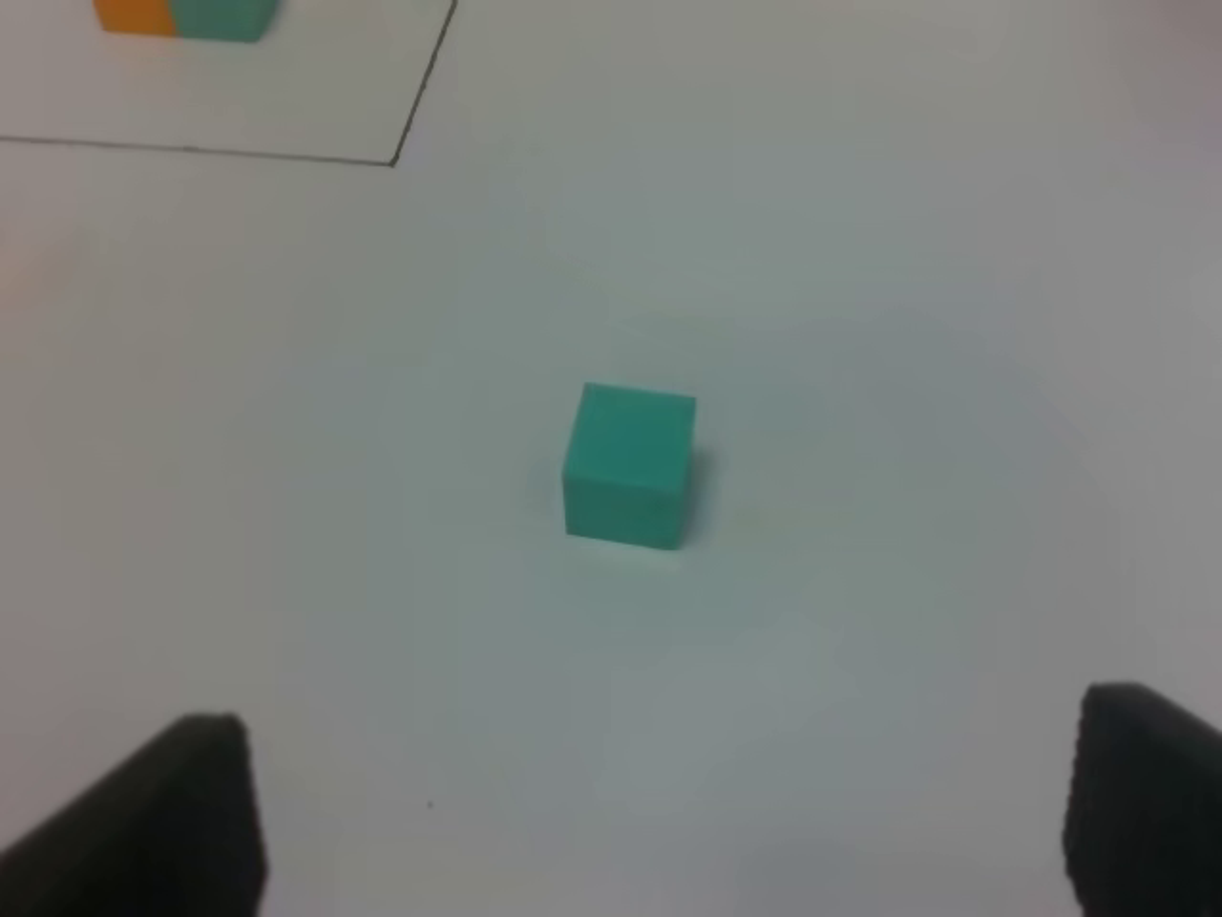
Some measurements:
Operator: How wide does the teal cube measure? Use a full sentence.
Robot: The span of the teal cube from edge to edge is 4.3cm.
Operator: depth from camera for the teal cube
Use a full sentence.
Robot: The camera is separated from the teal cube by 39.1cm.
